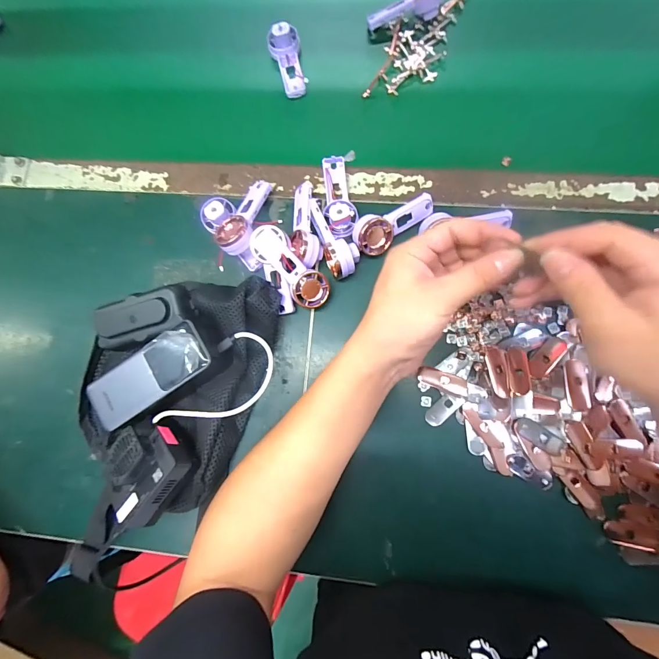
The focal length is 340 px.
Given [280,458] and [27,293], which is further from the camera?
[27,293]

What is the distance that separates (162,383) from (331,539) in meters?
0.23

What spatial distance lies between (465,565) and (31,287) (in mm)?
615

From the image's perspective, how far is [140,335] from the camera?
35.8cm

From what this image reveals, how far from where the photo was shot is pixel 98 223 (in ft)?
1.41

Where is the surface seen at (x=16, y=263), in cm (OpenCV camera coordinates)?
(-40.9, -8.6, 44.9)

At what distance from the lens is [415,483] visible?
357 mm

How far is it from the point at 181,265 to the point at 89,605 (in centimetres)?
72.9

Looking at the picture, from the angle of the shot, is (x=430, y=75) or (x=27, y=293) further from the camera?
(x=27, y=293)

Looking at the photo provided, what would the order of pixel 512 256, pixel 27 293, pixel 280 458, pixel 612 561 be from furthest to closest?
pixel 27 293, pixel 612 561, pixel 280 458, pixel 512 256

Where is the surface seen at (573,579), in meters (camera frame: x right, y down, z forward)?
(0.228, 0.233, 0.320)

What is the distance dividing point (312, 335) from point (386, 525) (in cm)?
21.0

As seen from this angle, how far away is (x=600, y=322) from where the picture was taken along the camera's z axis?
22.6 cm

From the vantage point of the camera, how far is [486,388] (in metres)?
0.35

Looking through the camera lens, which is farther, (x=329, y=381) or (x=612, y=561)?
(x=612, y=561)

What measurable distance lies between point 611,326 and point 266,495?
0.28 m

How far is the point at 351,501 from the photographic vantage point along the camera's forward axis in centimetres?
35.2

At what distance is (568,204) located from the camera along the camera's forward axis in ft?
1.23

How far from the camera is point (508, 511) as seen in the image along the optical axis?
0.34 meters

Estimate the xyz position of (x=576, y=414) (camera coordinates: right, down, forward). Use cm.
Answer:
(24.1, 8.3, 33.5)

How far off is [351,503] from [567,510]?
0.21 meters

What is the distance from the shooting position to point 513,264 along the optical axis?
10.04 inches

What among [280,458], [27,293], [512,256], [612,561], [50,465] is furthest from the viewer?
[27,293]
